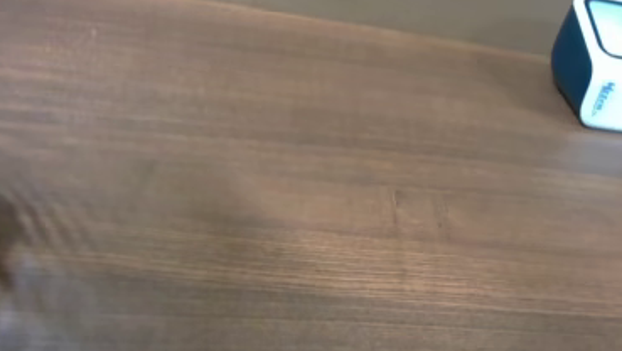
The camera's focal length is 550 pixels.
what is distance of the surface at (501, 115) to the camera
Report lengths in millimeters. 493 mm
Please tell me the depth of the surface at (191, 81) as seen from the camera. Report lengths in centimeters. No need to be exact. 47 cm
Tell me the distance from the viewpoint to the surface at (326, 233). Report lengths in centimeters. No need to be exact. 35 cm
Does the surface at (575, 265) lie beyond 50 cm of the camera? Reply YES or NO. NO
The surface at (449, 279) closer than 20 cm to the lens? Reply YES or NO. NO
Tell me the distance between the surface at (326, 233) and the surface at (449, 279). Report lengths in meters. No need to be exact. 0.08 m
